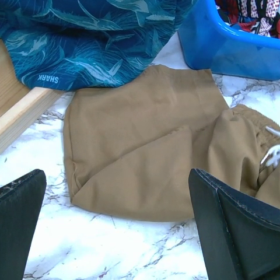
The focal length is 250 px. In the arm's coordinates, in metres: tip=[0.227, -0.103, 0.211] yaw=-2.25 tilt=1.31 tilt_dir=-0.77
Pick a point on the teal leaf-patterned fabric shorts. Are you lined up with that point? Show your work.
Teal leaf-patterned fabric shorts: pixel (86, 41)
Going straight down, the gripper lands at: (75, 220)
Error right in the picture ≈ -0.013 m (measured in the arm's xy plane; from this camera angle, the point appears right of the landing spot)
Error up in the picture ≈ 0.230 m
Picture right, in the arm's axes = (cos(yaw), sin(yaw)) = (cos(-2.25), sin(-2.25)) = (-0.628, -0.778)
Picture up, in the arm's axes = (-sin(yaw), cos(yaw)) = (0.778, -0.628)
Move = error right × picture right + error up × picture up = -0.013 × (-0.628, -0.778) + 0.230 × (0.778, -0.628) = (0.187, -0.134) m
Target = tip + move = (0.227, -0.103) + (0.187, -0.134) = (0.414, -0.237) m
Distance to move = √(0.187² + (-0.134)²) = 0.230 m
Lined up (within 0.02 m)? 0.230 ≥ 0.02, so no
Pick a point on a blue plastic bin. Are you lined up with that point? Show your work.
Blue plastic bin: pixel (254, 55)
Going straight down, the gripper lands at: (75, 220)
Error right in the picture ≈ 0.280 m
Error up in the picture ≈ 0.277 m
Picture right, in the arm's axes = (cos(yaw), sin(yaw)) = (cos(-2.25), sin(-2.25)) = (-0.628, -0.778)
Picture up, in the arm's axes = (-sin(yaw), cos(yaw)) = (0.778, -0.628)
Move = error right × picture right + error up × picture up = 0.280 × (-0.628, -0.778) + 0.277 × (0.778, -0.628) = (0.040, -0.392) m
Target = tip + move = (0.227, -0.103) + (0.040, -0.392) = (0.267, -0.495) m
Distance to move = √(0.040² + (-0.392)²) = 0.394 m
Lined up (within 0.02 m)? 0.394 ≥ 0.02, so no
